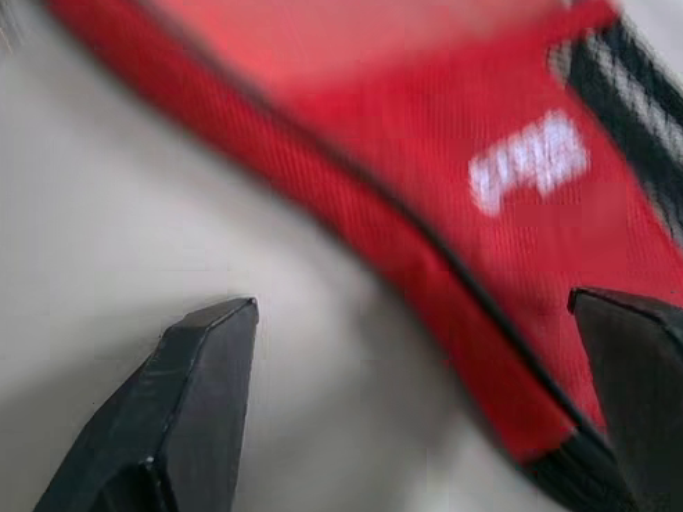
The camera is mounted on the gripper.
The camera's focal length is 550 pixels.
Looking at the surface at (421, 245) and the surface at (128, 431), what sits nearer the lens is the surface at (128, 431).
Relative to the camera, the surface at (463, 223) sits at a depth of 11cm.
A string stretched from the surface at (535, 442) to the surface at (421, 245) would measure 4cm.
